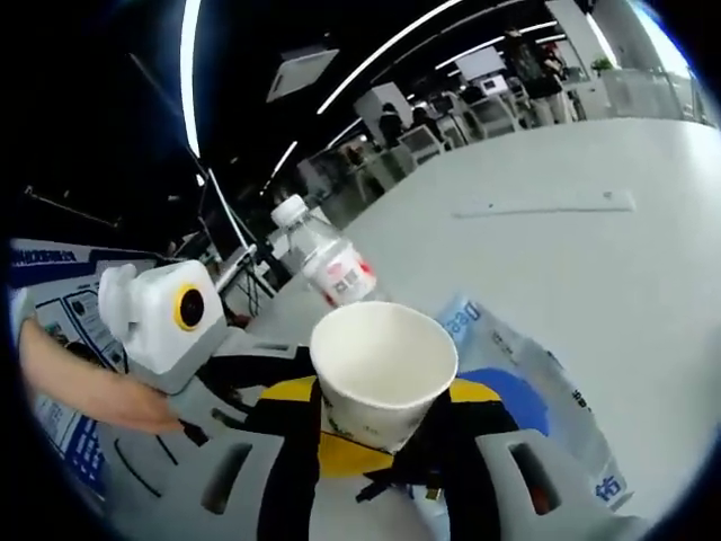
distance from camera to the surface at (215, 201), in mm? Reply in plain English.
Seen from the camera, the surface at (215, 201) lies at a depth of 511mm.
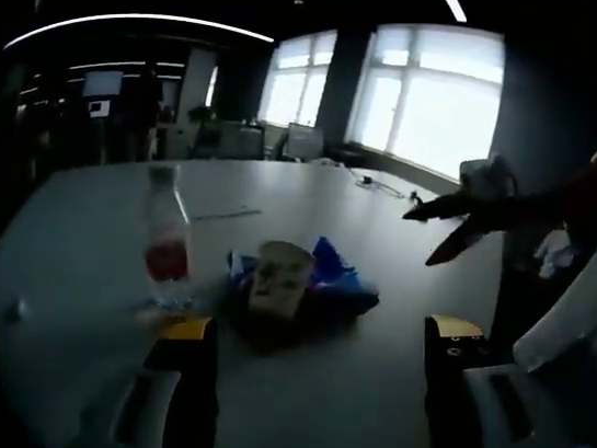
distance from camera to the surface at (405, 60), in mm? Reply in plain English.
Seen from the camera, the surface at (405, 60) lies at a depth of 2007mm.
